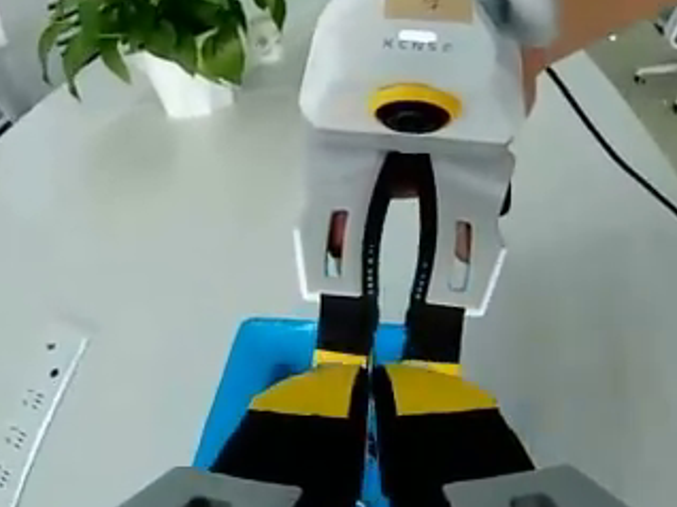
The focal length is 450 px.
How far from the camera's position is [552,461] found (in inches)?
9.33

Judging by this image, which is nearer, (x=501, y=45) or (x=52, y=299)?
(x=501, y=45)

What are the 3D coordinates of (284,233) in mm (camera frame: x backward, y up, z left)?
(-429, 19, 52)

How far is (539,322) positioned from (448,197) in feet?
0.624

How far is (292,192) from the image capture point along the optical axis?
1.549 feet

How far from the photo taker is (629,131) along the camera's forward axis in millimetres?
442

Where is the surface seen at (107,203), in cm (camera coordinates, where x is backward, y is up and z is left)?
(-51.5, 5.1, 29.3)

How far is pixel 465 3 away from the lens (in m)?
0.107

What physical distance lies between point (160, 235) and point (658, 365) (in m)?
0.469

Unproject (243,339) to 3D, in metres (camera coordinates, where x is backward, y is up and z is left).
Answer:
(-0.288, -0.058, 0.062)

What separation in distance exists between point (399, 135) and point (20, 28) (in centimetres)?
308.0

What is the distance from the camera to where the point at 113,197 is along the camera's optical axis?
52.3cm

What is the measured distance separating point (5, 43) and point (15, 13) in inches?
8.22

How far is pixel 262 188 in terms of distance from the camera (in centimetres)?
48.6

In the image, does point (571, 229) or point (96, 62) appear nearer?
point (571, 229)

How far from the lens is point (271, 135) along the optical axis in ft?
1.854

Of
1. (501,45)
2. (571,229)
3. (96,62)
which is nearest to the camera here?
(501,45)

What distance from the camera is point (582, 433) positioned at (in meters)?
0.243

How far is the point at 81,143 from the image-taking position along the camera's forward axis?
0.658 m

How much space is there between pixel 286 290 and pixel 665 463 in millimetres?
317

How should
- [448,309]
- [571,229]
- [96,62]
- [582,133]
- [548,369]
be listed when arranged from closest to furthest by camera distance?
[448,309]
[548,369]
[571,229]
[582,133]
[96,62]

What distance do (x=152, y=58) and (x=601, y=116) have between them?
622 millimetres

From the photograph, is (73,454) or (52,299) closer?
(73,454)
